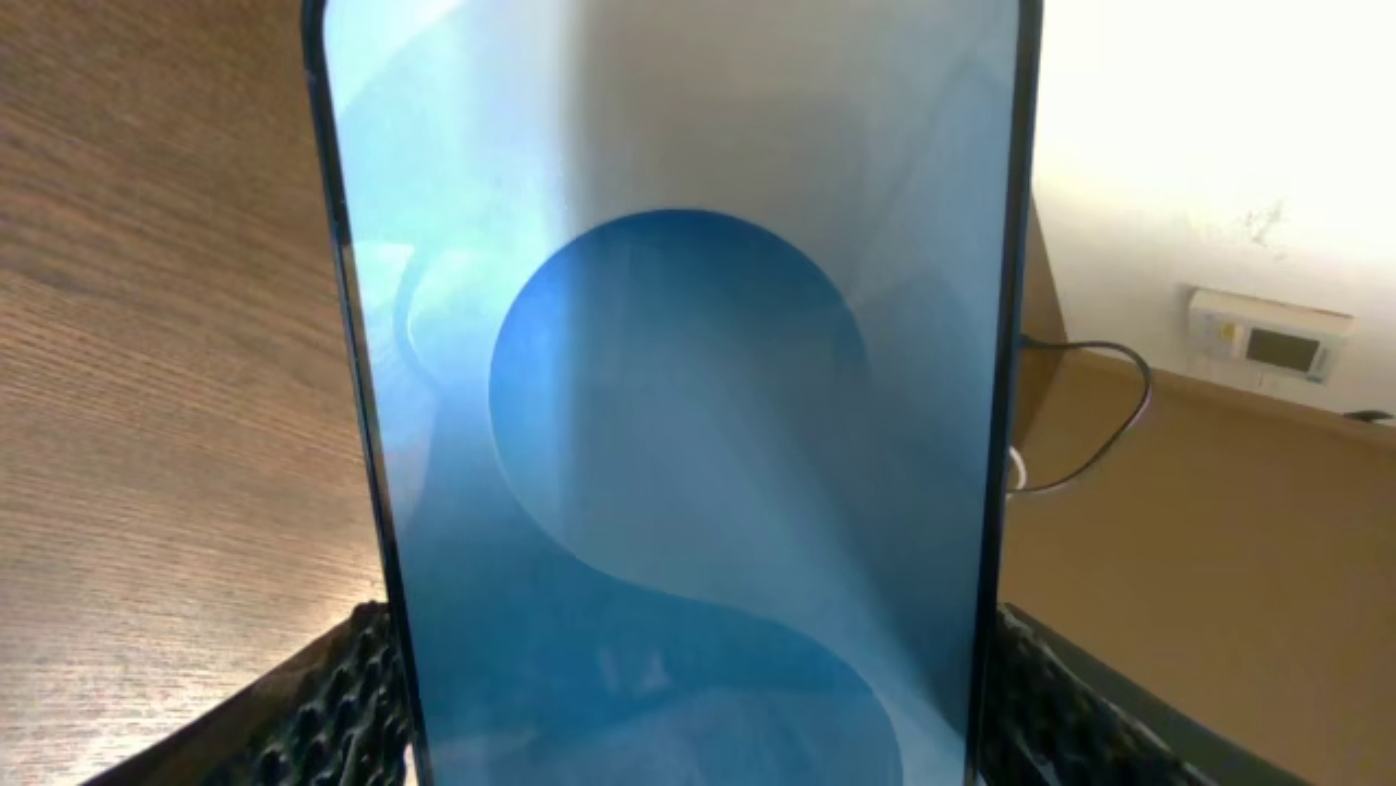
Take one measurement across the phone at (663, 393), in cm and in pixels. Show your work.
True size ~ 7.6 cm
Edge pixels: (358, 393), (1008, 393)
Size in the image = 1008 - 358 = 650 px
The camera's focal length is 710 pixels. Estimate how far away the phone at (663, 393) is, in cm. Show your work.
Distance = focal length * true size / size in the image = 710 * 7.6 / 650 = 8.3 cm
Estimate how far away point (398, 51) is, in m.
0.075
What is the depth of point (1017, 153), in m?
0.075
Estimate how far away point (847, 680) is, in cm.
9.0
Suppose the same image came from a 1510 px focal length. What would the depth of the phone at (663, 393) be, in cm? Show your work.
Distance = focal length * true size / size in the image = 1510 * 7.6 / 650 = 17.7 cm
